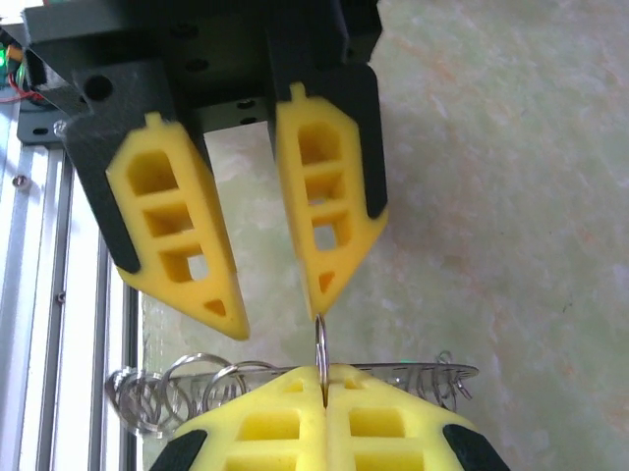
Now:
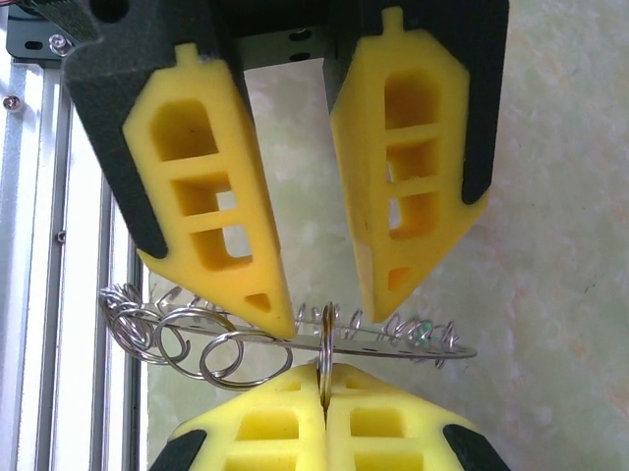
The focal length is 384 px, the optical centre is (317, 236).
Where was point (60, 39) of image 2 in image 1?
[63, 124]
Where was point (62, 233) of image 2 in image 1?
[62, 293]
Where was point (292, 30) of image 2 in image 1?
[238, 101]
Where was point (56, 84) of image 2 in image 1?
[59, 162]
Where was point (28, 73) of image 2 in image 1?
[35, 154]
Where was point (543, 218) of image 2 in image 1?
[513, 244]
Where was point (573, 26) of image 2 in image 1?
[515, 75]
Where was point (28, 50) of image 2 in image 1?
[35, 135]
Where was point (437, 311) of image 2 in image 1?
[421, 341]
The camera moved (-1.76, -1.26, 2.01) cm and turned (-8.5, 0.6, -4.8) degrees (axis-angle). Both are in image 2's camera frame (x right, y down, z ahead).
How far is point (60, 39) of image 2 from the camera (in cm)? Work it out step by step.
In image 1: (63, 124)
Lens distortion: small
Without the rotation = (63, 124) rotated by (8.5, -0.6, 4.8) degrees = (55, 35)
Disparity in x = 55 - 60 = -5 px, too small to triangulate
Depth by eye ≈ 25.6 cm
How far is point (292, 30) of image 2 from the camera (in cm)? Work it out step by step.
In image 1: (238, 101)
Lens distortion: small
Without the rotation = (238, 101) rotated by (8.5, -0.6, 4.8) degrees = (243, 26)
Disparity in x = 243 - 292 = -49 px
Pixels from centre = 243 - 317 = -74 px
Depth = (focal length * move right - pixels from centre * move ahead) / disparity = (384 * (-1.76) - (-74) * 2.01) / (-49) = (-675.84 - (-148.74)) / (-49) = -527.1 / (-49) = 10.8 cm
